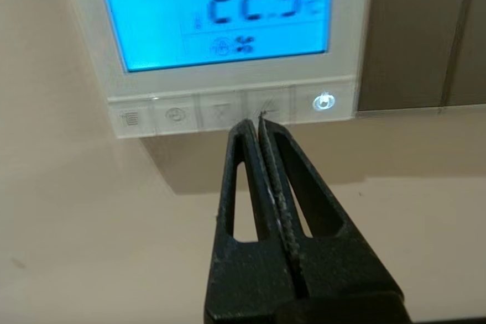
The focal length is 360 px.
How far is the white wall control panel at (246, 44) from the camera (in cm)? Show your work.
Physical size ≈ 8.9 cm
Edge pixels: (85, 44), (363, 44)
Size in pixels = 363 − 85 = 278 px
Distance from the camera = focal length × physical size / size in pixels = 360 × 8.9 / 278 = 11.5 cm
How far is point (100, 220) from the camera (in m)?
0.191
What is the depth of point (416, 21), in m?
0.110
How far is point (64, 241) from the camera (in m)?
0.203
